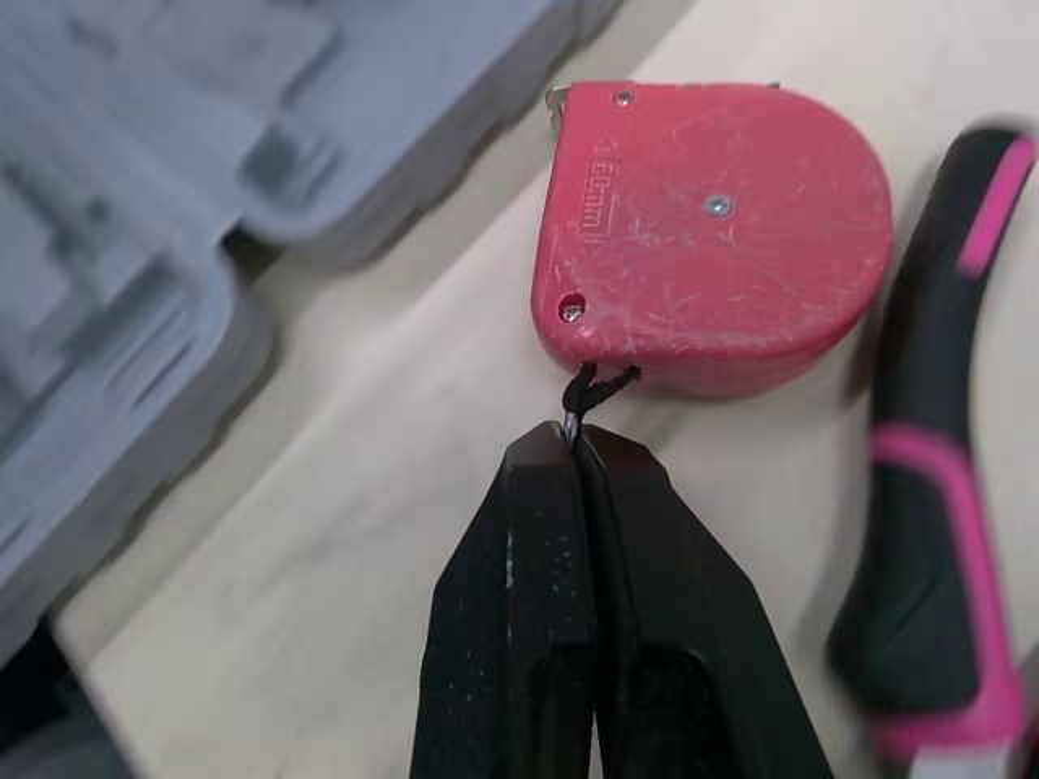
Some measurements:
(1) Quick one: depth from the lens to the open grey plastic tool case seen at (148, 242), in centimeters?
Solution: 13.3 cm
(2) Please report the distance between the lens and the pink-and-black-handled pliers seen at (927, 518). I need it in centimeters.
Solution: 9.1 cm
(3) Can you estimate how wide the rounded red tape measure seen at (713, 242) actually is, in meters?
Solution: 0.056 m
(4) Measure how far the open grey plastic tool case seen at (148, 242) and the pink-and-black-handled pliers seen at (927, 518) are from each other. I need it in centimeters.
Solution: 15.2 cm
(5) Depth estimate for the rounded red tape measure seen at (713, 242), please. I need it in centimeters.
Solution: 10.1 cm
